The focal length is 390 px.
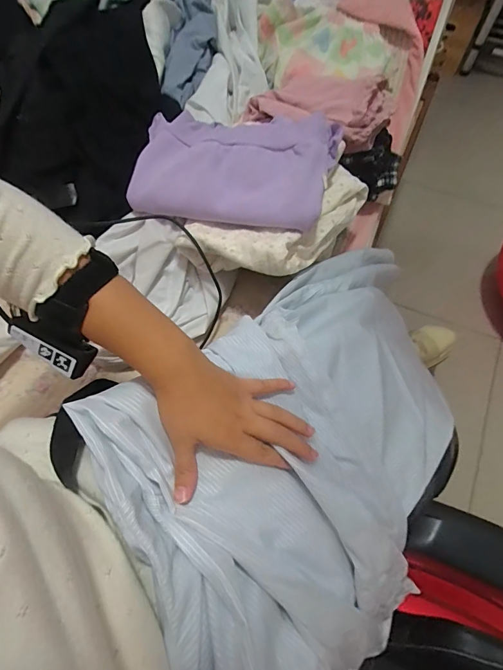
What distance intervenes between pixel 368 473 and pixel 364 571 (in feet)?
0.31

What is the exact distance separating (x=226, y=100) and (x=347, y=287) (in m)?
0.38

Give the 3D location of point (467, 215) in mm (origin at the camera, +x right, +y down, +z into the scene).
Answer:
(830, -460, 1485)

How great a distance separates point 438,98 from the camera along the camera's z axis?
63.53 inches

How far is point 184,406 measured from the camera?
1.076ft

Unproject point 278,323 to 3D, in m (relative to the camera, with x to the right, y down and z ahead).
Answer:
(0.031, -0.014, 0.445)

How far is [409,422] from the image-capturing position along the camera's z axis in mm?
464

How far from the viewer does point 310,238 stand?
53.2 centimetres

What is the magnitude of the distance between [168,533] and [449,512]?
46.5 centimetres

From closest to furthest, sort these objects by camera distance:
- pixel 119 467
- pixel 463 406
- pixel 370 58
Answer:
pixel 119 467 < pixel 370 58 < pixel 463 406

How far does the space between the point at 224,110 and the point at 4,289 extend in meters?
0.52

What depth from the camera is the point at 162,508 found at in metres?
0.30

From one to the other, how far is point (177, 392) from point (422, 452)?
1.000 feet

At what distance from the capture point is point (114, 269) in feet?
1.07

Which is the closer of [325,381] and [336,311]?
[325,381]

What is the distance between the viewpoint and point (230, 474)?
35.8 cm

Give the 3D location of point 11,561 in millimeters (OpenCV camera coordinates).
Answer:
(-105, 99, 169)

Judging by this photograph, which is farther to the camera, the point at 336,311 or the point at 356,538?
the point at 336,311

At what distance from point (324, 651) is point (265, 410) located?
0.20 metres

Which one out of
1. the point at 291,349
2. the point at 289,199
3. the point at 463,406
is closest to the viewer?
the point at 291,349

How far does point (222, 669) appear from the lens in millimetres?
259

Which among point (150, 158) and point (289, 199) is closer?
point (289, 199)

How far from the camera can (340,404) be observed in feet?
1.42
